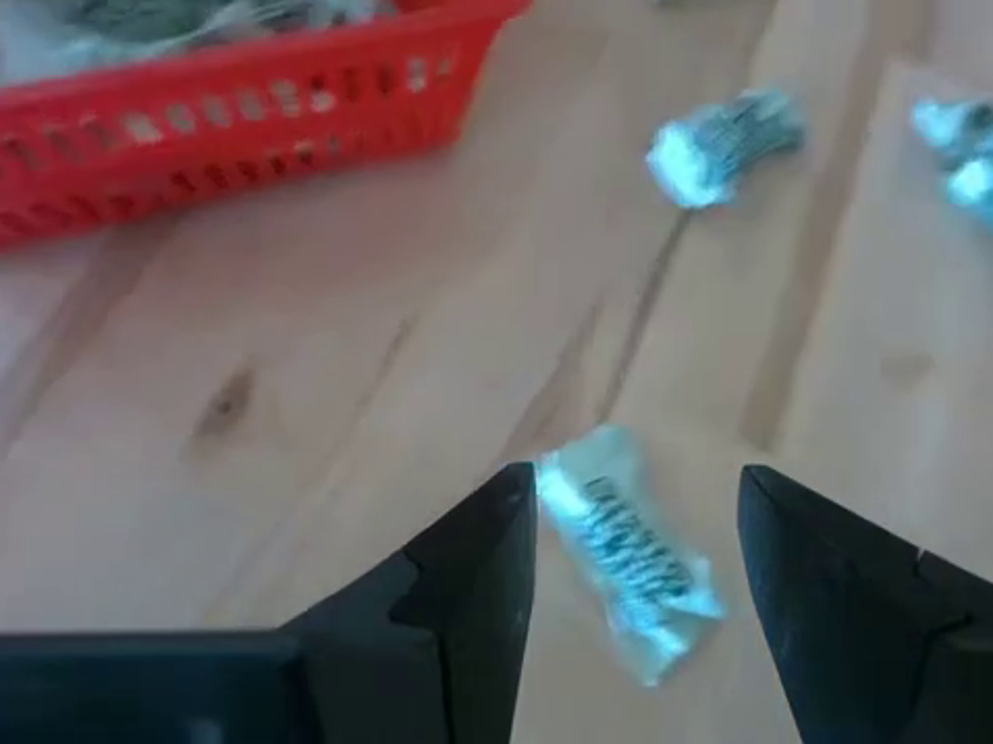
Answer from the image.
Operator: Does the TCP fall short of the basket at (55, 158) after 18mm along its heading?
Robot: yes
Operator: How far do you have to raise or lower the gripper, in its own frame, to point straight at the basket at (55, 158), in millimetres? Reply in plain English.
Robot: Shift 51mm up.
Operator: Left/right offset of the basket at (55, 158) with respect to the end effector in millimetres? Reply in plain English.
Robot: It's 112mm left.
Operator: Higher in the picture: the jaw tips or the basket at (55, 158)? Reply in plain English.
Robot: In the picture, the basket at (55, 158) appears higher than the jaw tips.
